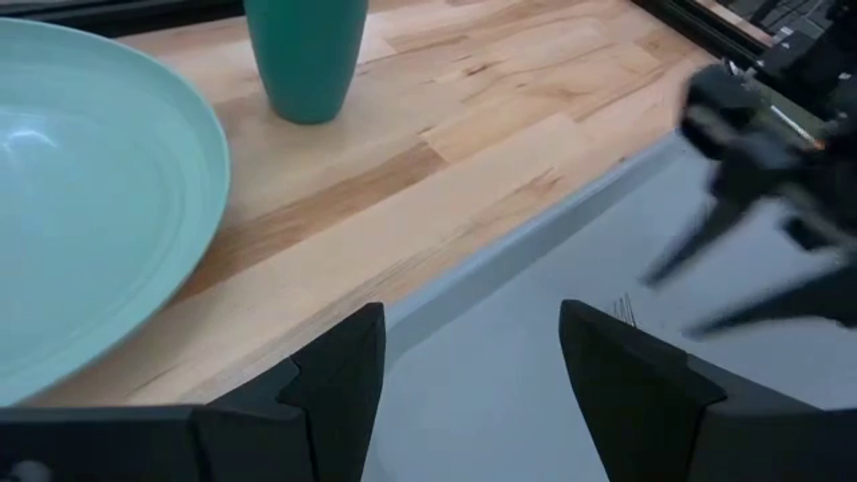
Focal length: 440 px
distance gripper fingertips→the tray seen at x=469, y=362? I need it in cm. 13.8 cm
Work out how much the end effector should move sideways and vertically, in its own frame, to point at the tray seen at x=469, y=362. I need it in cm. right: 1.0 cm and down: 8.7 cm
